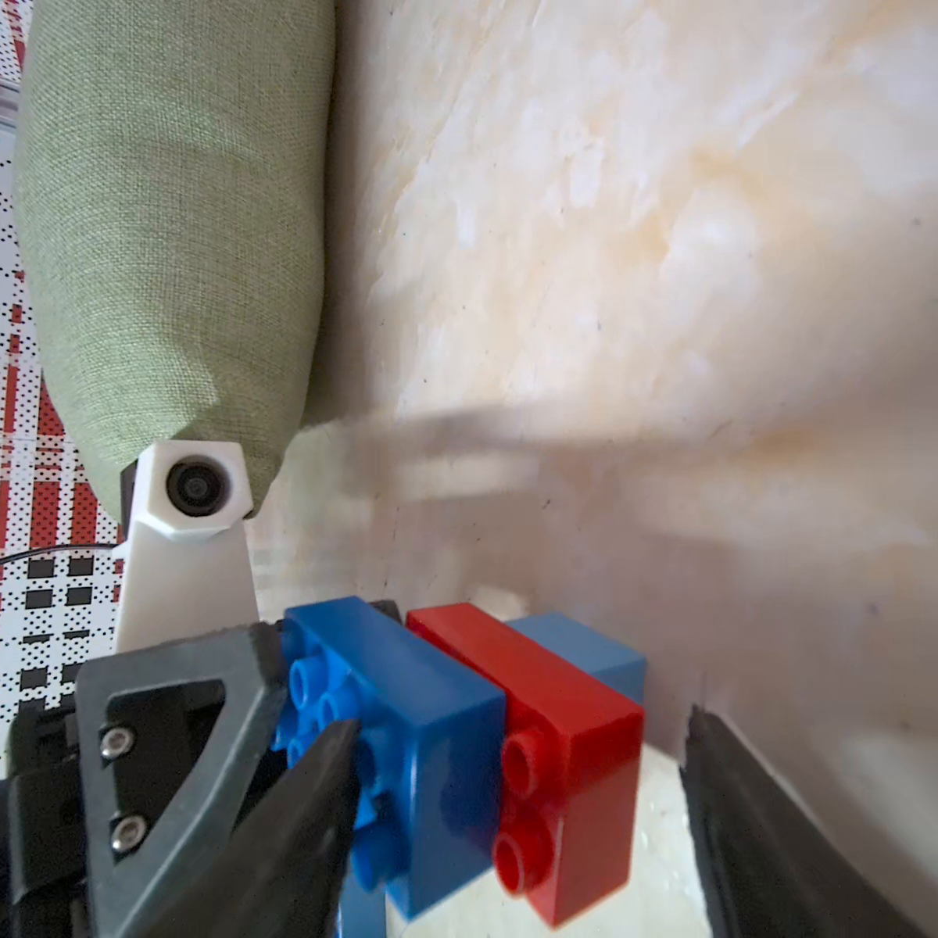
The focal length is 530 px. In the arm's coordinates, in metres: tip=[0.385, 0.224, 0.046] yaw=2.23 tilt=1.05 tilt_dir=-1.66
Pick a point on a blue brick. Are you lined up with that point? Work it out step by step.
Blue brick: pixel (364, 669)
Where the gripper would land if it went straight down: (521, 760)
Error right in the picture ≈ -0.024 m
Error up in the picture ≈ 0.013 m
Picture right, in the arm's axes = (cos(yaw), sin(yaw)) = (cos(2.23), sin(2.23)) = (-0.612, 0.790)
Picture up, in the arm's axes = (-sin(yaw), cos(yaw)) = (-0.790, -0.612)
Move = error right × picture right + error up × picture up = -0.024 × (-0.612, 0.790) + 0.013 × (-0.790, -0.612) = (0.004, -0.027) m
Goal = tip + move = (0.385, 0.224) + (0.004, -0.027) = (0.389, 0.197) m
Length of the move = √(0.004² + (-0.027)²) = 0.027 m
Lined up (within 0.02 m)? 0.027 ≥ 0.02, so no
